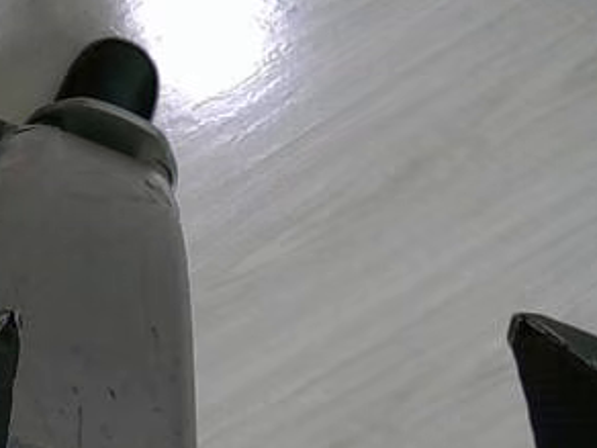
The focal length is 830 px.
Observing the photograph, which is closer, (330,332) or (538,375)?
(538,375)

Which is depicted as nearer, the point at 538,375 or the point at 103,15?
the point at 538,375

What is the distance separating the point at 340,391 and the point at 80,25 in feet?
1.134

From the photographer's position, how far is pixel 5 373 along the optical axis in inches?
4.04

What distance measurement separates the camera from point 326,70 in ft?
1.972

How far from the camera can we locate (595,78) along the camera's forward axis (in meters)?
0.642

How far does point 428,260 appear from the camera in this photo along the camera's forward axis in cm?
65.4

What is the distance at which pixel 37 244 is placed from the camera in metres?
0.178

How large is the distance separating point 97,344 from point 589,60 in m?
0.566

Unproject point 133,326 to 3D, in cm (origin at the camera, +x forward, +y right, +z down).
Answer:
(16.4, -3.3, 2.1)

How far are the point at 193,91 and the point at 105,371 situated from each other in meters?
0.453

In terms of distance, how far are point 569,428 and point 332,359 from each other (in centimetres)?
56.7

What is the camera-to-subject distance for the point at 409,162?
63.2 centimetres

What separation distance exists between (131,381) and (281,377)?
0.519m

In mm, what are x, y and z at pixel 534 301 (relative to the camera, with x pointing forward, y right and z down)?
(678, 184, 61)

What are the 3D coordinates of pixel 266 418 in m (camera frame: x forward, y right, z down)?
(0.666, -0.026, 0.156)

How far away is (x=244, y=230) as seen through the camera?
619 mm

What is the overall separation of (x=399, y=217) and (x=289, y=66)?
143 millimetres

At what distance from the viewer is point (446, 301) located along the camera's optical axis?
0.667m

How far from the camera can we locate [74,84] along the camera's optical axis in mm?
536
